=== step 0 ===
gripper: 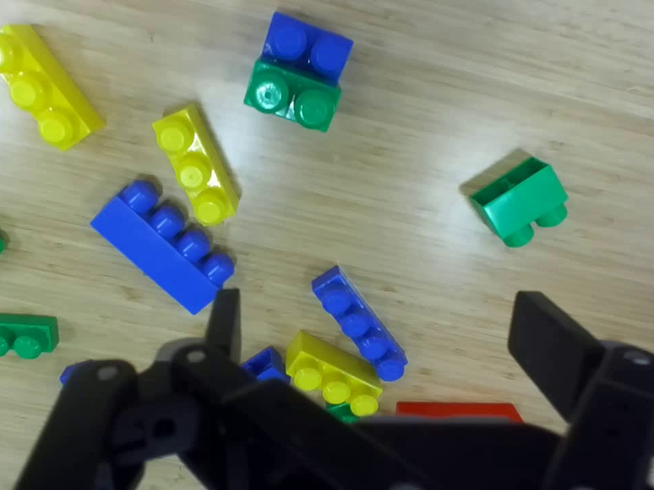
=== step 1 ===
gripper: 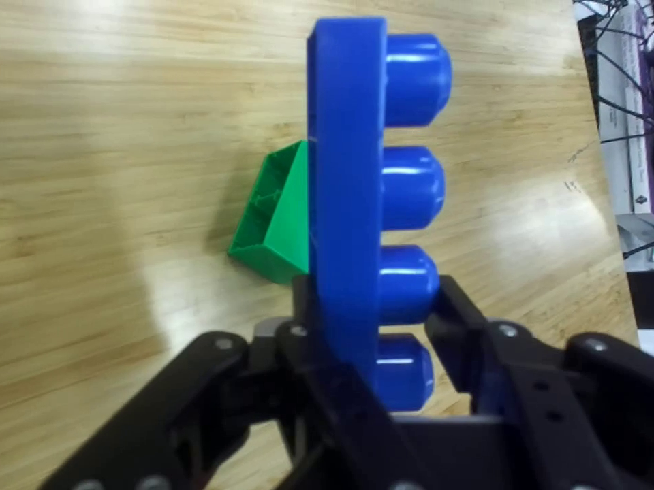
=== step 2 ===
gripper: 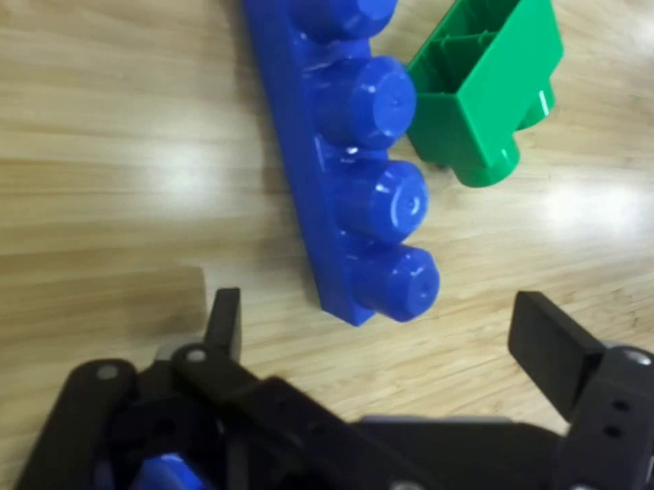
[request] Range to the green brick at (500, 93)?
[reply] It's about 191 mm away.
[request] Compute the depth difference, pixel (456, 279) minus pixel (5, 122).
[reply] My estimate is 146 mm.
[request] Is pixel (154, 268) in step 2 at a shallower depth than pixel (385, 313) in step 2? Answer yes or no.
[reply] Yes.
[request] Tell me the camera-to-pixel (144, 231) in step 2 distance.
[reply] I'd estimate 140 mm.
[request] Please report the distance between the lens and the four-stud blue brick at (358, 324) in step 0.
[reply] Depth: 471 mm.
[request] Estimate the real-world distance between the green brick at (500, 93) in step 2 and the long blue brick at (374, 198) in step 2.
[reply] The distance is about 78 mm.
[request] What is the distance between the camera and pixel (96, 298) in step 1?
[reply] The depth is 202 mm.
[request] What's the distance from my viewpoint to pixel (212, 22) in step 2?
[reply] About 138 mm.
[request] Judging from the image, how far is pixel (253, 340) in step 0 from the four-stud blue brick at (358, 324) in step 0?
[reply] Just about 115 mm.
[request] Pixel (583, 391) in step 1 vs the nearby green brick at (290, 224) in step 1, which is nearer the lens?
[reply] Pixel (583, 391) in step 1 is closest.
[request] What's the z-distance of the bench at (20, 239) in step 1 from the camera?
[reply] The depth is 184 mm.
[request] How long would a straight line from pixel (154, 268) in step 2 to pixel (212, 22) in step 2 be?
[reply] Straight line: 72 mm.
